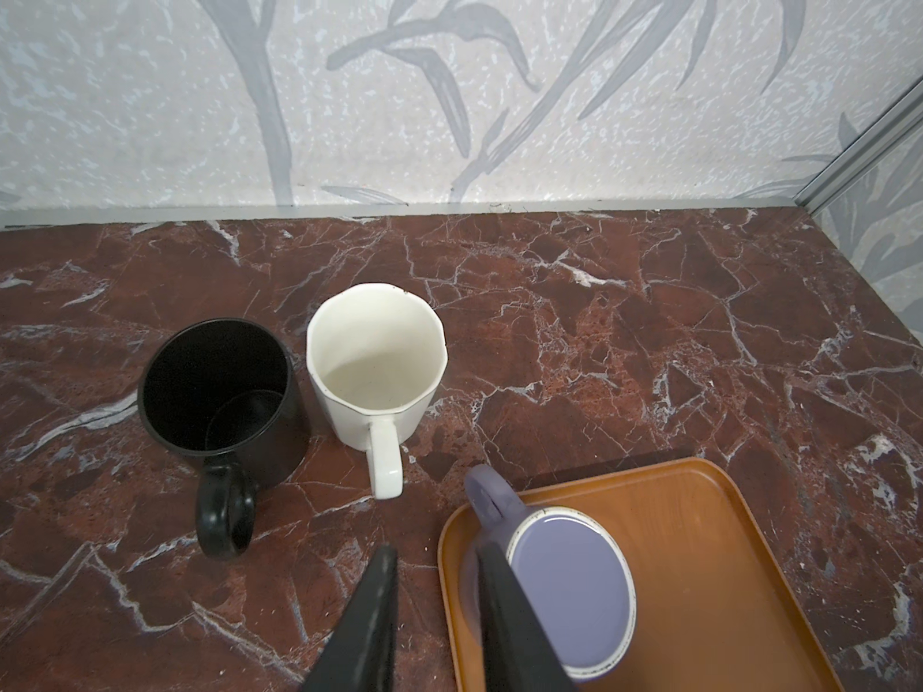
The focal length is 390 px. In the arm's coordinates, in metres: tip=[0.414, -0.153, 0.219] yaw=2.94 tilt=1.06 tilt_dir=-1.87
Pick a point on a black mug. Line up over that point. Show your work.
Black mug: pixel (219, 390)
Spot straight below the gripper: (385, 602)
Gap right in the picture: about -0.133 m
Gap up in the picture: about 0.125 m
Picture right, in the arm's axes = (cos(yaw), sin(yaw)) = (cos(2.94), sin(2.94)) = (-0.980, 0.200)
Picture up, in the arm's axes = (-sin(yaw), cos(yaw)) = (-0.200, -0.980)
Move = gap right * picture right + gap up * picture up = -0.133 * (-0.980, 0.200) + 0.125 * (-0.200, -0.980) = (0.105, -0.149) m
New position = tip + move = (0.414, -0.153) + (0.105, -0.149) = (0.519, -0.302) m
Length of the move = sqrt(0.105^2 + (-0.149)^2) = 0.182 m
Lined up before moving (within 0.02 m)? 0.182 >= 0.02, so no
